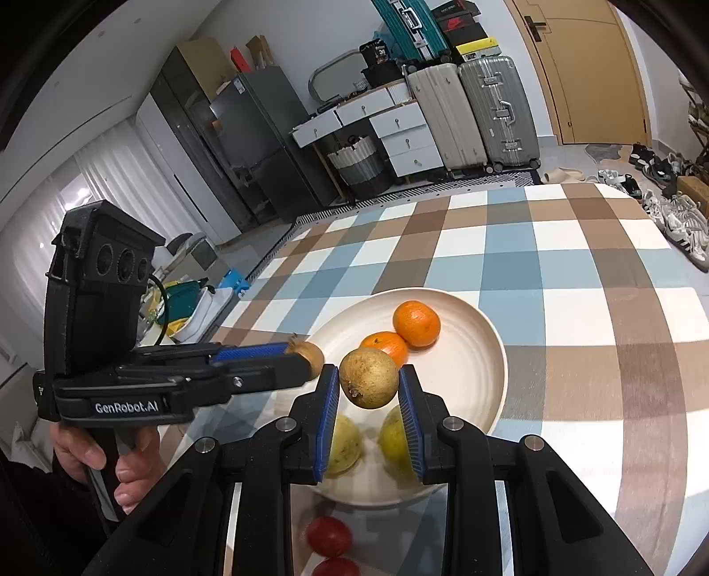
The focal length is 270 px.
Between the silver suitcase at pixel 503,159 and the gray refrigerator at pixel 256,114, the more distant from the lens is the gray refrigerator.
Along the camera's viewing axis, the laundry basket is 174.5cm out.
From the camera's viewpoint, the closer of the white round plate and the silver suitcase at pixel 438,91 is the white round plate.
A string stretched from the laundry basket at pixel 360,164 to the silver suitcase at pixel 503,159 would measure 97.7cm.
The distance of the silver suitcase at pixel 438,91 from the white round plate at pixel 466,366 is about 164.7cm.
